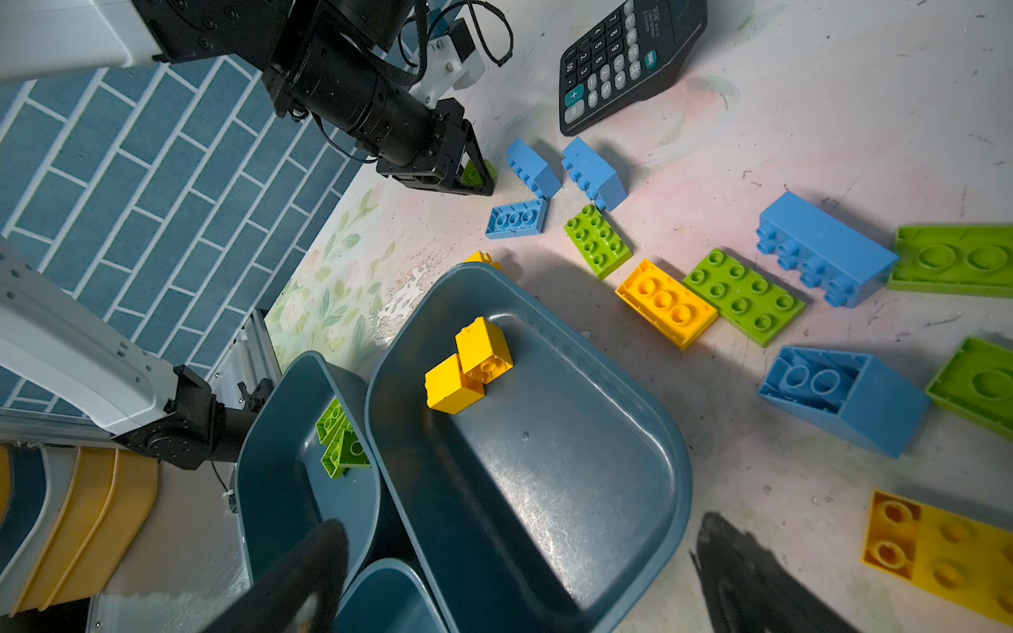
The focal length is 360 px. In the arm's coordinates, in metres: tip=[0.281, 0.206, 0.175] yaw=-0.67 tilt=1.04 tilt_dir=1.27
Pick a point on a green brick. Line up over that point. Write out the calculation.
Green brick: pixel (751, 301)
Where the gripper would land: (649, 526)
Gap right in the picture: about 0.085 m
Gap up in the picture: about 0.115 m
Picture right, in the arm's axes = (cos(yaw), sin(yaw)) = (cos(-0.67), sin(-0.67)) = (0.784, -0.621)
Picture up, in the arm's axes = (-sin(yaw), cos(yaw)) = (0.621, 0.784)
Move = gap right * picture right + gap up * picture up = 0.085 * (0.784, -0.621) + 0.115 * (0.621, 0.784) = (0.138, 0.037) m
Target = tip + move = (0.281, 0.206) + (0.138, 0.037) = (0.419, 0.243) m
Length of the move = sqrt(0.138^2 + 0.037^2) = 0.143 m
Lined up already (within 0.02 m)? 0.143 >= 0.02, so no
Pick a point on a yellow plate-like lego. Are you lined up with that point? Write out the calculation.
Yellow plate-like lego: pixel (909, 535)
Where the gripper would land: (649, 526)
Gap right in the picture: about 0.113 m
Gap up in the picture: about -0.004 m
Picture right, in the arm's axes = (cos(yaw), sin(yaw)) = (cos(-0.67), sin(-0.67)) = (0.784, -0.621)
Picture up, in the arm's axes = (-sin(yaw), cos(yaw)) = (0.621, 0.784)
Move = gap right * picture right + gap up * picture up = 0.113 * (0.784, -0.621) + (-0.004) * (0.621, 0.784) = (0.086, -0.073) m
Target = tip + move = (0.281, 0.206) + (0.086, -0.073) = (0.367, 0.133) m
Length of the move = sqrt(0.086^2 + (-0.073)^2) = 0.113 m
Lined up (within 0.02 m)? 0.113 >= 0.02, so no
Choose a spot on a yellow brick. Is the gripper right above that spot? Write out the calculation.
Yellow brick: pixel (656, 295)
Where the gripper would land: (649, 526)
Gap right in the picture: about 0.032 m
Gap up in the picture: about 0.137 m
Picture right, in the arm's axes = (cos(yaw), sin(yaw)) = (cos(-0.67), sin(-0.67)) = (0.784, -0.621)
Picture up, in the arm's axes = (-sin(yaw), cos(yaw)) = (0.621, 0.784)
Move = gap right * picture right + gap up * picture up = 0.032 * (0.784, -0.621) + 0.137 * (0.621, 0.784) = (0.110, 0.088) m
Target = tip + move = (0.281, 0.206) + (0.110, 0.088) = (0.391, 0.294) m
Length of the move = sqrt(0.110^2 + 0.088^2) = 0.141 m
Lined up (within 0.02 m)? 0.141 >= 0.02, so no
